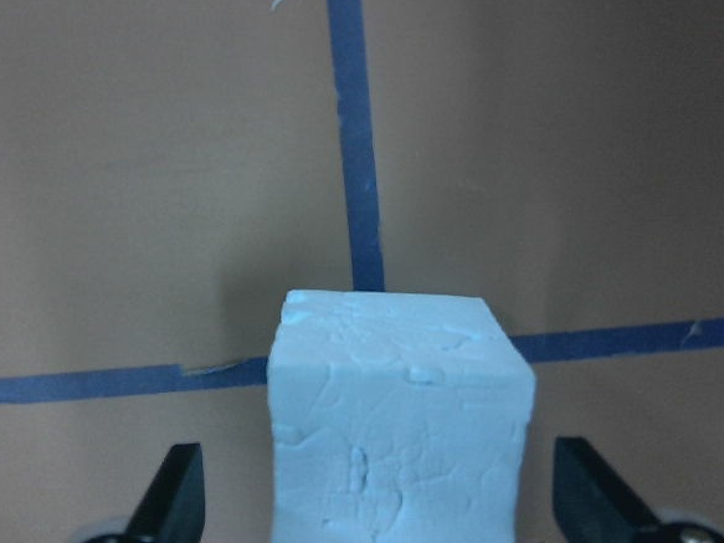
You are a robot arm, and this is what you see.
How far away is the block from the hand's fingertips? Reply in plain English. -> I estimate 43 mm.
